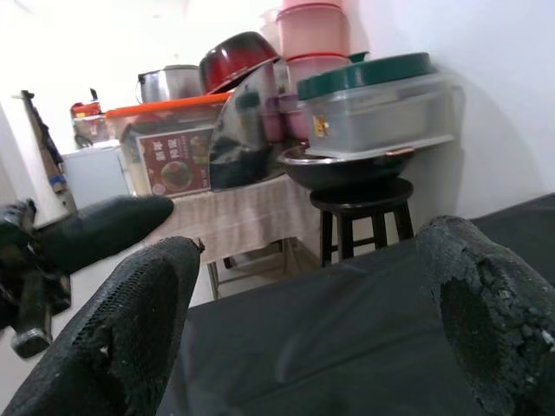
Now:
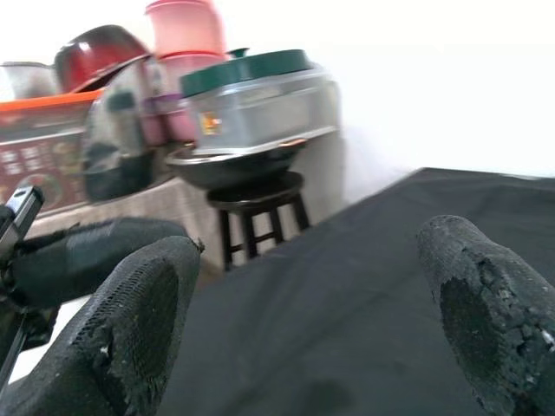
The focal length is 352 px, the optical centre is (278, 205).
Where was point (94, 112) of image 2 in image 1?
[224, 111]
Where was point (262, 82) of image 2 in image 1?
[374, 89]
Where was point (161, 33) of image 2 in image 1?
[289, 38]
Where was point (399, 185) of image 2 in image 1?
[515, 211]
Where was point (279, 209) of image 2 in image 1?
[385, 215]
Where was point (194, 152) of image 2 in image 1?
[305, 152]
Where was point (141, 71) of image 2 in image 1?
[269, 73]
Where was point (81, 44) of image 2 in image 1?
[222, 50]
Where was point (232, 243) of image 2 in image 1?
[332, 243]
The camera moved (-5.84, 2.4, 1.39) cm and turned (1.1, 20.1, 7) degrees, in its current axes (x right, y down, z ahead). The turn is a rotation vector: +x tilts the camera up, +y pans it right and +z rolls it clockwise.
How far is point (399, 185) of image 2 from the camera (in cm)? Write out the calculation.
Same point in image 1: (515, 211)
Lens distortion: small
Without the rotation = (515, 211) rotated by (-1.1, -20.1, -7) degrees = (365, 199)
Disparity in x = 365 - 399 = -34 px
Pixels from centre = 365 - 278 = 87 px
Depth = (focal length × move right - pixels from centre × move ahead) / disparity = (352 × (-5.84) - 87 × 1.39) / (-34) = (-2055.68 - 120.93) / (-34) = -2176.61 / (-34) = 64.0 cm
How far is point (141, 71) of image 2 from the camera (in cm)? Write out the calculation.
Same point in image 1: (269, 73)
Lens distortion: small
Without the rotation = (269, 73) rotated by (-1.1, -20.1, -7) degrees = (122, 80)
Disparity in x = 122 - 141 = -19 px
Pixels from centre = 122 - 278 = -156 px
Depth = (focal length × move right - pixels from centre × move ahead) / disparity = (352 × (-5.84) - (-156) × 1.39) / (-19) = (-2055.68 - (-216.84)) / (-19) = -1838.84 / (-19) = 96.8 cm
